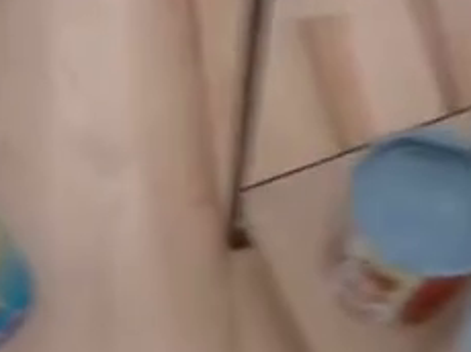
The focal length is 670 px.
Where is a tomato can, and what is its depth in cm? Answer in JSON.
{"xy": [431, 224], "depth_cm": 25.9}
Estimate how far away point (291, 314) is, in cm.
30.3
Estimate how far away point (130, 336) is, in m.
0.34
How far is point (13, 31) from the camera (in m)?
0.43
